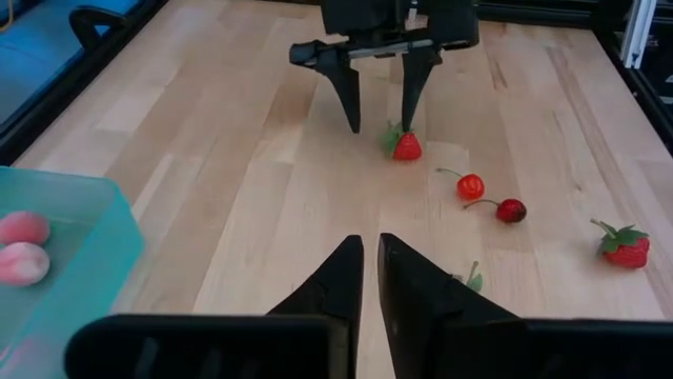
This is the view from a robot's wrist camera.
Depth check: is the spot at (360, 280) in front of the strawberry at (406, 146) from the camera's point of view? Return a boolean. true
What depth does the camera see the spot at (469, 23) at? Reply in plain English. The estimated depth of the spot at (469, 23) from the camera is 29.0 centimeters.
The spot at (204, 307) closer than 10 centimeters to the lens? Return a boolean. false
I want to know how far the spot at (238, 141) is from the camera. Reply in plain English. The depth of the spot at (238, 141) is 38.2 centimeters.
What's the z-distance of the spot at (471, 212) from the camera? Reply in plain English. From the viewpoint of this photo, the spot at (471, 212) is 33.4 centimeters away.
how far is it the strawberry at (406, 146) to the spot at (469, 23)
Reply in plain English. The strawberry at (406, 146) and the spot at (469, 23) sit about 12.4 centimeters from each other.
